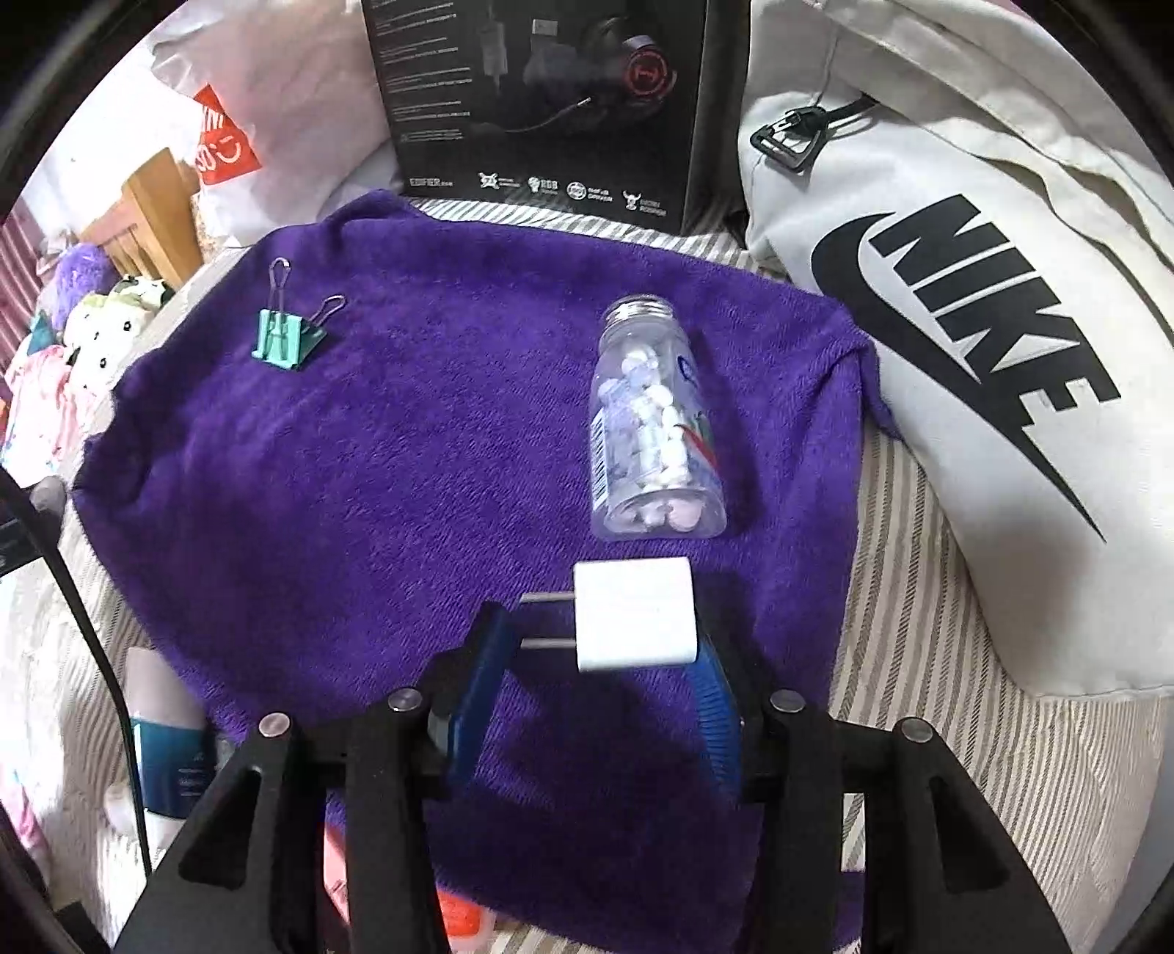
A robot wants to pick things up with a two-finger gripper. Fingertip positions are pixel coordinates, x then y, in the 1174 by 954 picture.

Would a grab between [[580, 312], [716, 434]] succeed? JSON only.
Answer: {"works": false, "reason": "slips"}

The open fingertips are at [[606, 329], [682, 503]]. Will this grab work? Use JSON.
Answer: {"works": false, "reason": "finger_hits_object"}

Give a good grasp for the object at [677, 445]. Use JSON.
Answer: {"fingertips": [[558, 420], [721, 417]]}

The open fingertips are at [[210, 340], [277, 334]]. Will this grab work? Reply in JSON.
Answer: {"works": false, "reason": "finger_hits_object"}

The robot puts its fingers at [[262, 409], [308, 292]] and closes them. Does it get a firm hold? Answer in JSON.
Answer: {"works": false, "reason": "slips"}

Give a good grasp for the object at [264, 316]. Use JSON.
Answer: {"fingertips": [[239, 346], [346, 341]]}

